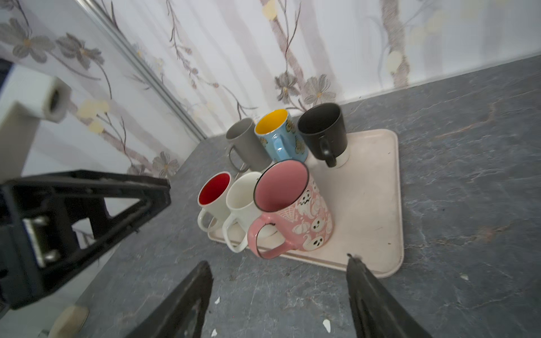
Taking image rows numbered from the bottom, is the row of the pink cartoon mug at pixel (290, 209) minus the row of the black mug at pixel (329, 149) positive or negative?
negative
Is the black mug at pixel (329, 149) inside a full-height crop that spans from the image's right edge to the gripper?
yes
